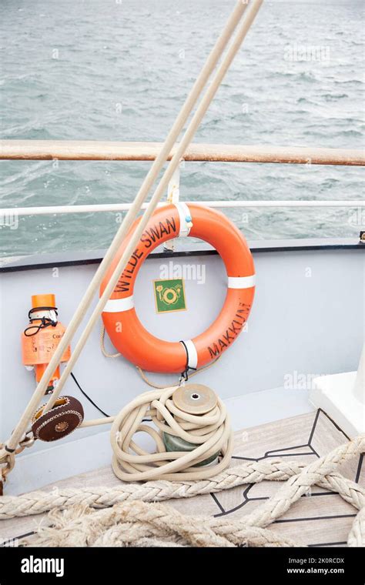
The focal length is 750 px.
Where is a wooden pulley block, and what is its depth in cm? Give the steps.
Location: (58, 419)
Opposite edges: (33, 433), (82, 405)
Span in the image = sqrt((82 - 33)^2 + (433 - 405)^2) = 56 px
Physical span: about 21.4 cm
Depth = focal length * physical span / span in the image = 750 * 21.4 / 56 = 286.6 cm
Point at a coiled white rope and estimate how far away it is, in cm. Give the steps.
Location: (170, 425)
Opposite edges: (112, 440), (232, 439)
Span in the image = sqrt((232 - 112)^2 + (440 - 439)^2) = 120 px
Physical span: about 48.1 cm
Depth = focal length * physical span / span in the image = 750 * 48.1 / 120 = 300.6 cm
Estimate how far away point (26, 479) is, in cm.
312.7
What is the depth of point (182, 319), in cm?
361.9
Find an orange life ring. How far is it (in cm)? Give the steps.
Location: (228, 315)
Opposite edges: (143, 369), (219, 212)
Span in the image = sqrt((219 - 143)^2 + (369 - 212)^2) = 174 px
Physical span: about 78.2 cm
Depth = focal length * physical span / span in the image = 750 * 78.2 / 174 = 337.1 cm
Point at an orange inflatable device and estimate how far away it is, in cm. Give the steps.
Location: (43, 337)
Opposite edges: (42, 295), (47, 392)
Span in the image = sqrt((47 - 42)^2 + (392 - 295)^2) = 97 px
Physical span: about 40.0 cm
Depth = focal length * physical span / span in the image = 750 * 40.0 / 97 = 309.3 cm
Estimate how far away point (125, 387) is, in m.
3.536
